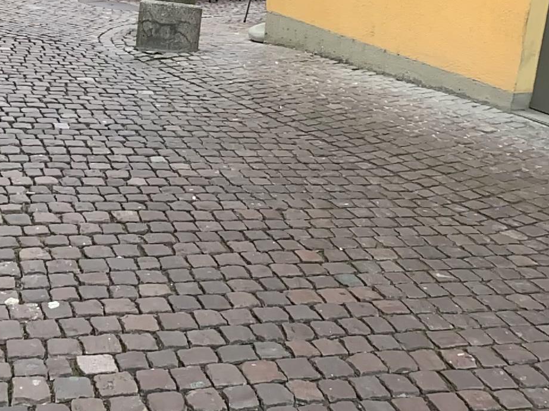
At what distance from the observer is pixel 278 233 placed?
3.74m

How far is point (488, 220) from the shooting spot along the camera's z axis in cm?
417

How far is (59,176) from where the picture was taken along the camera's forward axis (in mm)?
4076

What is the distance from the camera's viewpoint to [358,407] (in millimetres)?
2568

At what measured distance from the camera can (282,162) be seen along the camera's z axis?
471 centimetres

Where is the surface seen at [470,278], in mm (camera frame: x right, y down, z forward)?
(705, 260, 3524)

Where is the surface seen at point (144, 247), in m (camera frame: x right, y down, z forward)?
(-0.47, 0.15, 3.44)

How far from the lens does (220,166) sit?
14.8ft

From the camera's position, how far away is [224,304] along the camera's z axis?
306cm

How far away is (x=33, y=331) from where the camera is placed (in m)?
2.72

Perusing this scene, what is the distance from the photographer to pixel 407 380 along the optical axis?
2.74 meters

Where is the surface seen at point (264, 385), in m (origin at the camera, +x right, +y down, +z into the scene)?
(-0.03, 0.48, 2.61)
